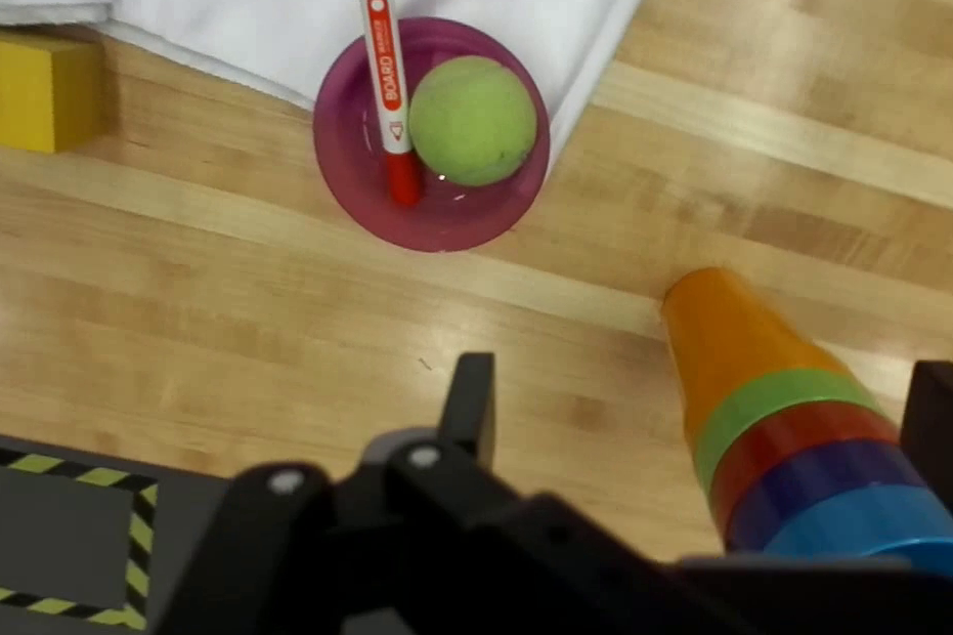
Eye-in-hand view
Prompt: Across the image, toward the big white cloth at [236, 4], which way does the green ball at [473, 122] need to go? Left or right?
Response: left

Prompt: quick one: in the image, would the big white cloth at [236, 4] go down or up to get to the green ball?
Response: down

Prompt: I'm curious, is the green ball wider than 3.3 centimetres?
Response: yes

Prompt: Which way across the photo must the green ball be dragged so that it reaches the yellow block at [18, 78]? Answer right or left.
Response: left

